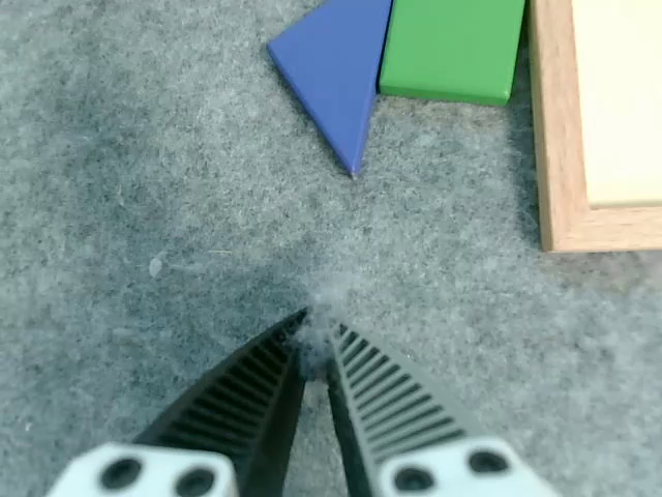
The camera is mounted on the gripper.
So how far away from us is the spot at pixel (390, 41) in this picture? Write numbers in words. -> thirteen centimetres
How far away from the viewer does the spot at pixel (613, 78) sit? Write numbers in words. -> twelve centimetres
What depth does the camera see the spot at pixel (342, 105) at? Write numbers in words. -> thirteen centimetres
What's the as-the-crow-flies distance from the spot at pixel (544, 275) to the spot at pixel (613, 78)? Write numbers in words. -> six centimetres
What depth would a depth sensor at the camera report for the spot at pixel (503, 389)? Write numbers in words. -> twelve centimetres
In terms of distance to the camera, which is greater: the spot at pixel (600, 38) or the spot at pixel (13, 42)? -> the spot at pixel (13, 42)
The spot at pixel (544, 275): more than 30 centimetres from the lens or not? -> no
